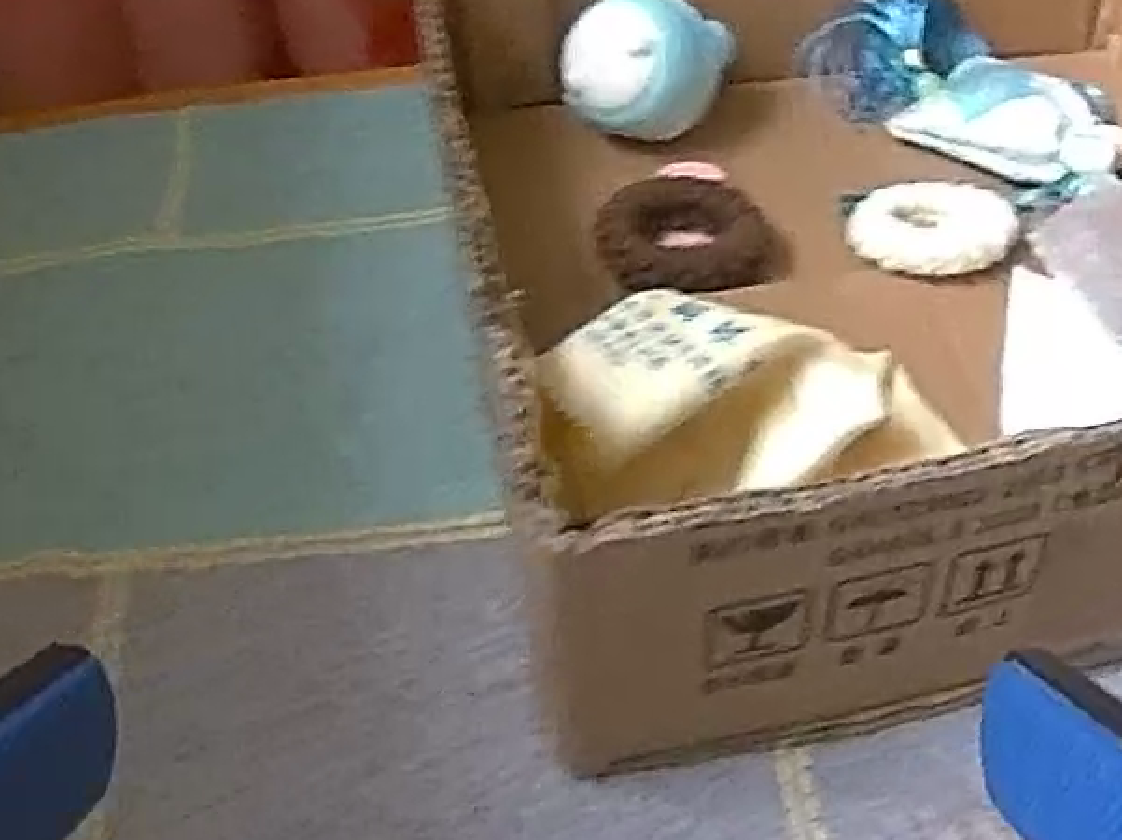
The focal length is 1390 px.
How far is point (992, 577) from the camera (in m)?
0.259
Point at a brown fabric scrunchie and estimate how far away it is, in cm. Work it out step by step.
Position in the image: (734, 247)
Edges: (594, 234), (773, 234)
Apparent span = 773 - 594 = 179 px
Physical span: about 4.9 cm
Distance from the camera = focal length * physical span / apparent span = 1390 * 4.9 / 179 = 38.1 cm
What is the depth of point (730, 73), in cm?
46.4
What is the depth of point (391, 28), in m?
0.777
